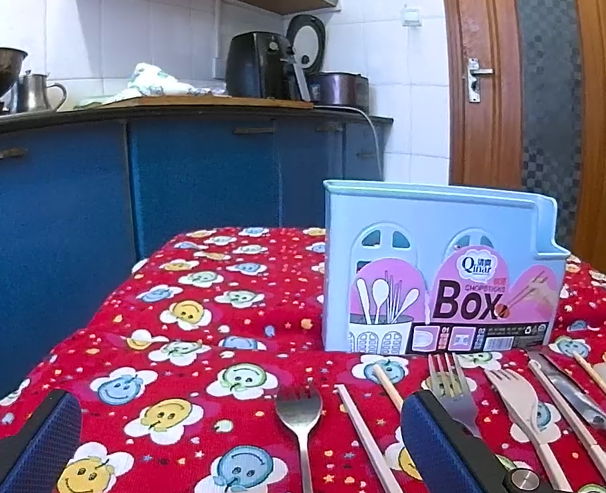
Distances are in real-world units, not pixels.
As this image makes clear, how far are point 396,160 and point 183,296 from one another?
59.77 inches

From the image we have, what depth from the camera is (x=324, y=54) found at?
5.715ft

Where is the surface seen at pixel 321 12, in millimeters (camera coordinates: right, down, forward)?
(118, -1084, 1689)

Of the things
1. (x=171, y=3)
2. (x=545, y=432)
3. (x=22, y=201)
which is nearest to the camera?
(x=545, y=432)

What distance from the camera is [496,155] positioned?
1.455 metres

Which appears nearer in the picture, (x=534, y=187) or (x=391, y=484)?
(x=391, y=484)

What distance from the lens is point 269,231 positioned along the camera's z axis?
57.6cm

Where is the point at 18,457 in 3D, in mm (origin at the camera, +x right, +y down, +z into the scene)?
(-59, 44, 62)

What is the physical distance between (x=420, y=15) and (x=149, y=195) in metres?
1.385

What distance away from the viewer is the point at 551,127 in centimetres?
131.5

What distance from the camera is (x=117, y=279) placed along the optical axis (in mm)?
718

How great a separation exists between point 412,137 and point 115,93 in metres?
1.161

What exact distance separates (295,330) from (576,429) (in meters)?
0.224

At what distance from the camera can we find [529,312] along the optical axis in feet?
0.888

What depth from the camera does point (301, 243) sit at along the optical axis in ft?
1.711

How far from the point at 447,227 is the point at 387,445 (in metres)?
0.138

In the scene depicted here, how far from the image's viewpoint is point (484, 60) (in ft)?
4.526

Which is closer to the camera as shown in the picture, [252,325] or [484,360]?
[484,360]

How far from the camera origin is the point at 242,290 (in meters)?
0.371

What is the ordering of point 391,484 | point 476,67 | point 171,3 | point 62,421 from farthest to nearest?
point 476,67 > point 171,3 > point 391,484 > point 62,421

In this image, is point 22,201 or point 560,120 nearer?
point 22,201

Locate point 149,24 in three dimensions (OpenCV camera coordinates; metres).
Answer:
(-0.498, -0.780, 1.197)

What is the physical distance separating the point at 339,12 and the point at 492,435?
1867 millimetres
